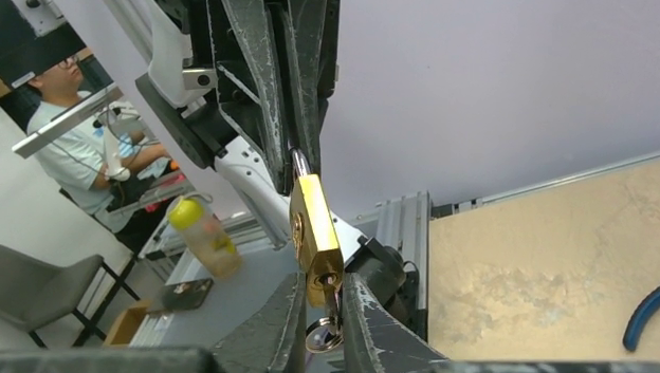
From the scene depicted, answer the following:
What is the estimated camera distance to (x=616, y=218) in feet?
1.94

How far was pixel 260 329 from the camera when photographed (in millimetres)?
91

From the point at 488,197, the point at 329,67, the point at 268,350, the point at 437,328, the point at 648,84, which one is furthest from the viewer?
the point at 488,197

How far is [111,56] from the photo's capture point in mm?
962

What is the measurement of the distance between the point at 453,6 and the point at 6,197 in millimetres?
2631

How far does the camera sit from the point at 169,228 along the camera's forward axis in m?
1.33

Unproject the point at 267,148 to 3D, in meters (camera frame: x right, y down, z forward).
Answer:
(-0.026, -0.015, 0.189)

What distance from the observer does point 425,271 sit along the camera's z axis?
67.1cm

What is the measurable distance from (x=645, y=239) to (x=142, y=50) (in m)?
0.75

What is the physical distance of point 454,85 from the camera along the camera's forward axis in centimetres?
70.4

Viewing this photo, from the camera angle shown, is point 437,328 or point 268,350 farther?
point 437,328

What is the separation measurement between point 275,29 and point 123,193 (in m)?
1.65

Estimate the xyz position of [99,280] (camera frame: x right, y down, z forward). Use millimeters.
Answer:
(-1261, 516, 2489)

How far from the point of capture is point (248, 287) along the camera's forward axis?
83.9cm

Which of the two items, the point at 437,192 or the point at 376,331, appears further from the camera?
the point at 437,192

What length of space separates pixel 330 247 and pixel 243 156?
0.42 meters

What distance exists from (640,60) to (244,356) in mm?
740

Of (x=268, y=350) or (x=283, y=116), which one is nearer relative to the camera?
(x=268, y=350)

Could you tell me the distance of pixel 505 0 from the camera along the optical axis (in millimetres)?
624

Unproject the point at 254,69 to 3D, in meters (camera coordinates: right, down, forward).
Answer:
(-0.029, -0.045, 0.179)

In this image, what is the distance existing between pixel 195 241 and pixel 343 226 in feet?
1.40

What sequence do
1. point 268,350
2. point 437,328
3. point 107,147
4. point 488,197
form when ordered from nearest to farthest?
point 268,350
point 437,328
point 488,197
point 107,147

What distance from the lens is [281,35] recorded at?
0.19 metres
